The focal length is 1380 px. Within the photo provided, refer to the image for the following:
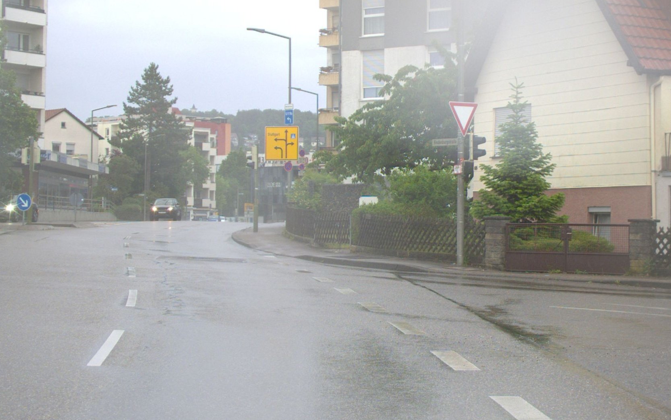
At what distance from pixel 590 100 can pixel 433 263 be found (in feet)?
21.4

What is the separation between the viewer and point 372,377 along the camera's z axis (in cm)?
1143

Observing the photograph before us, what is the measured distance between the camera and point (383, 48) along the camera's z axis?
6260 centimetres

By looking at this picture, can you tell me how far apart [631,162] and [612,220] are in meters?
1.72

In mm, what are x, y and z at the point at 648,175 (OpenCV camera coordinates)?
(7031, -766, 30865)

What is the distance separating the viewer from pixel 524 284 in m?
24.3

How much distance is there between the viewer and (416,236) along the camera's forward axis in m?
31.6

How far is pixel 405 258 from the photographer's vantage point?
31332 millimetres

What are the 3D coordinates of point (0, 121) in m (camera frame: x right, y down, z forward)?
(-18.32, -4.79, 75.48)

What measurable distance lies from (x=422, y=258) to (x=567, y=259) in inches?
160

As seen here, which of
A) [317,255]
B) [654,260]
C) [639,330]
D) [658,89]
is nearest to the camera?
[639,330]

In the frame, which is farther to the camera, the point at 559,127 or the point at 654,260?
the point at 559,127

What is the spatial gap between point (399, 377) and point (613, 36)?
21.9m

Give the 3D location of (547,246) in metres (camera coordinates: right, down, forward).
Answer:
(4.48, 0.75, 29.15)

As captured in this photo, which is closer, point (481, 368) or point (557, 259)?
point (481, 368)

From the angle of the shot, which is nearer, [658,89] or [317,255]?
[658,89]

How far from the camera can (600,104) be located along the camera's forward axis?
106 feet

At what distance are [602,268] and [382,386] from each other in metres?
17.1

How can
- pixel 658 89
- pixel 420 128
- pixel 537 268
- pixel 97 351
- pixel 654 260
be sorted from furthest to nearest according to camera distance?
1. pixel 420 128
2. pixel 658 89
3. pixel 537 268
4. pixel 654 260
5. pixel 97 351

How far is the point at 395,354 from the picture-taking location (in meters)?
13.2

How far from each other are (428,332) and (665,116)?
16856 mm

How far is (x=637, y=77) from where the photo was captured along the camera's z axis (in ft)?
103

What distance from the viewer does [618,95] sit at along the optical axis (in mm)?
31839
